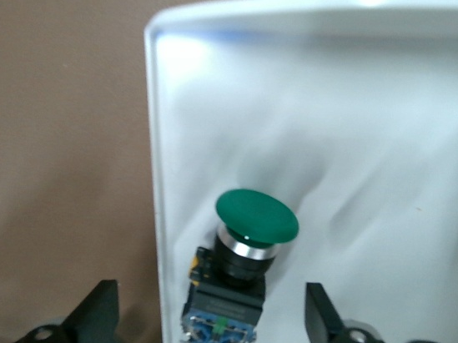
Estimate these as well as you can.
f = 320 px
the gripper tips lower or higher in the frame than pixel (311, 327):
Higher
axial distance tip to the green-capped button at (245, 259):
2.5 centimetres
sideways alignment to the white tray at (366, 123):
Right by 9.7 centimetres
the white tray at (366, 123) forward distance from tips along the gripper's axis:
5.6 centimetres
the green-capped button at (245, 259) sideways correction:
Right by 1.7 centimetres
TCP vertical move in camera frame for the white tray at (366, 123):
Up
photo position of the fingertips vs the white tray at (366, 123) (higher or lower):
Lower
